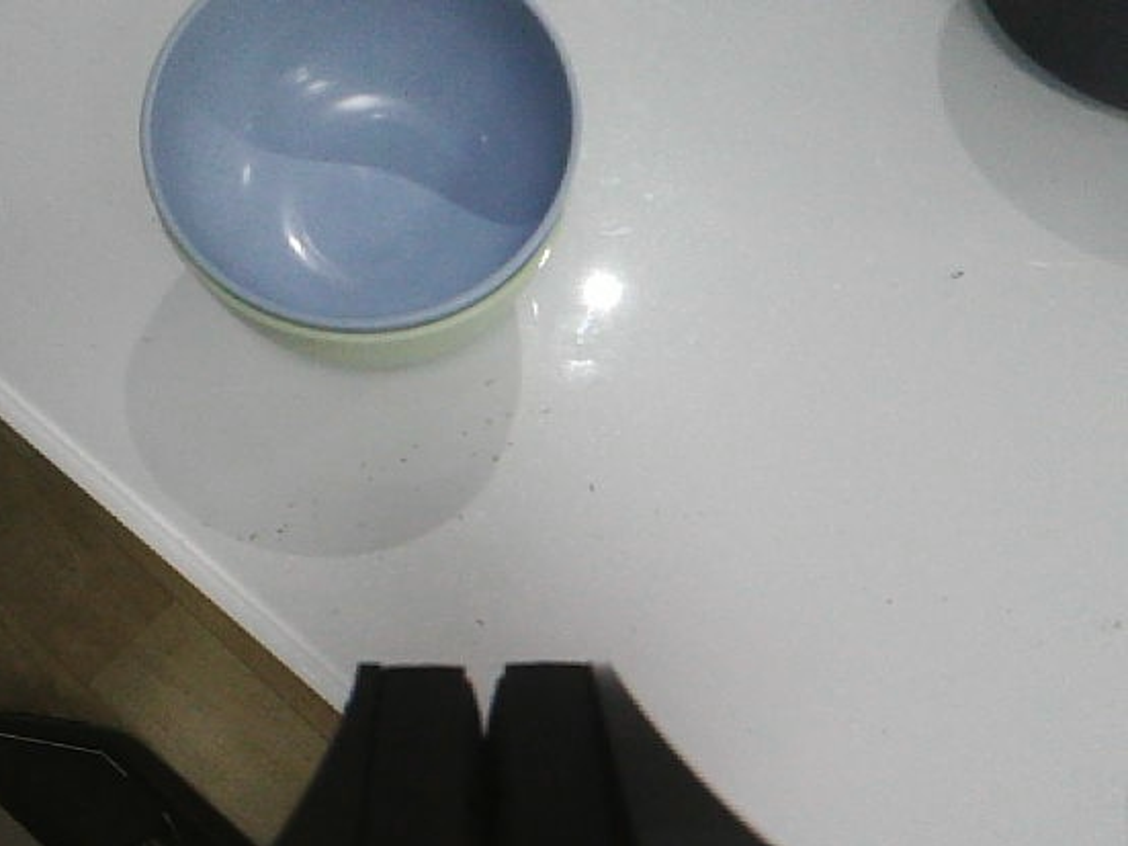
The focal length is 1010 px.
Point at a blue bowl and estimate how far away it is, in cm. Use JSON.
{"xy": [361, 158], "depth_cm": 36.9}
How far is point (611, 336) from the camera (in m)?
0.37
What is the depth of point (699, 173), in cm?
40.1
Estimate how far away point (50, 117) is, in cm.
40.1
